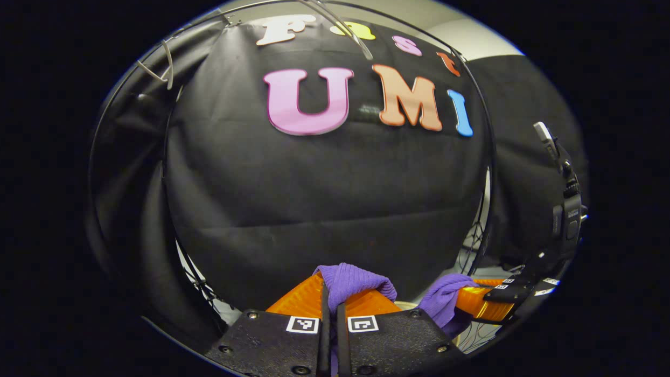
Query: What's the depth to the spot at pixel x=233, y=199? Give it in centimetres.
Result: From the viewpoint of this photo, the spot at pixel x=233, y=199 is 43.8cm away.
Query: Camera-to-spot at pixel x=292, y=263 range? Give it in centimetres.
Result: From the viewpoint of this photo, the spot at pixel x=292, y=263 is 51.0cm away.
Query: Let me know the depth of the spot at pixel x=475, y=229. Give it in centimetres.
Result: In this image, the depth of the spot at pixel x=475, y=229 is roughly 95.5cm.
Query: Depth estimate for the spot at pixel x=395, y=243, please. Give it in centimetres.
Result: Measured from the camera, the spot at pixel x=395, y=243 is 61.5cm away.
Query: Are the camera and the spot at pixel x=321, y=295 more than 6cm apart? Return a boolean.
Result: True
